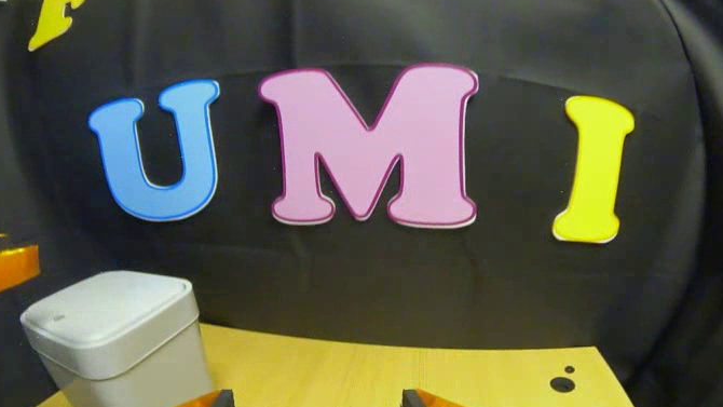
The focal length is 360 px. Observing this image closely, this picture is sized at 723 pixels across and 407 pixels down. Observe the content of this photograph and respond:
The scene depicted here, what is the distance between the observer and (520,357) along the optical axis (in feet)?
2.106

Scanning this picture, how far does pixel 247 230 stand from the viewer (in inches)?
24.74

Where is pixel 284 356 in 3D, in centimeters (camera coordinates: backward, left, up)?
(-63.3, 15.4, -35.9)

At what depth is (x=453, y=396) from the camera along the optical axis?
53.4 centimetres

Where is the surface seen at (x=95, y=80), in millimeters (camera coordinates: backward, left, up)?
(-553, 560, 351)

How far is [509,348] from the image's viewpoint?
651 millimetres

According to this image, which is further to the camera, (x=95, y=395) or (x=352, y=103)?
(x=352, y=103)

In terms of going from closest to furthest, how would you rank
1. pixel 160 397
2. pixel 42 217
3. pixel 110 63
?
pixel 160 397
pixel 110 63
pixel 42 217

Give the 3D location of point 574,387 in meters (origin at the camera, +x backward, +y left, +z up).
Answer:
(-0.523, -0.477, -0.394)

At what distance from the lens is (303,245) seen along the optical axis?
62.7 centimetres

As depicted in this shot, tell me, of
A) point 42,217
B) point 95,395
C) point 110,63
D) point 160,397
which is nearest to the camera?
point 95,395

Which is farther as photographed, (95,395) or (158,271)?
(158,271)

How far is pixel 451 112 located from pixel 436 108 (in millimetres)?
26

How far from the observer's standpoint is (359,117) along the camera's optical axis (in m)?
0.561

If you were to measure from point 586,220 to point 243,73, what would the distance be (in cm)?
68.9

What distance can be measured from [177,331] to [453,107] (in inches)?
22.01

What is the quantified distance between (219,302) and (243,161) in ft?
1.186

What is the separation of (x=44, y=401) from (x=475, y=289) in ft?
3.045

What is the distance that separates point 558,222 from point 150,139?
0.797 m

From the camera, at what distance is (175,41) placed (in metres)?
0.527

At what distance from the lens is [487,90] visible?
52.7 cm

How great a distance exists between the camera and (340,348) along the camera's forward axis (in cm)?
67.7

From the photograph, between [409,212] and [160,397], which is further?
[409,212]
